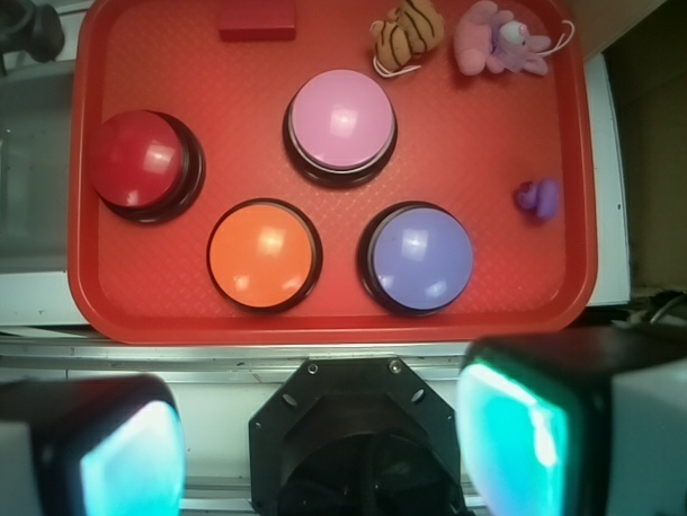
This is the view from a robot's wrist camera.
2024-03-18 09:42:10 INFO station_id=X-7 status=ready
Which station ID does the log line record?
The station ID is X-7.
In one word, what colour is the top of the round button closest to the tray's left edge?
Red
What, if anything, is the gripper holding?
The gripper isn't holding anything.
the depth at the red tray at (92, 268)? Round it. Write numbers in words.
Twenty-eight centimetres.
Determine whether the red button at (140, 161) is positioned at a distance of less than 50 centimetres from the camera.
Yes.
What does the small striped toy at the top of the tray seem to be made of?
Soft plush fabric
What's the camera depth reading for the orange button at (262, 255)? Round it. Write numbers in words.
Twenty-six centimetres.
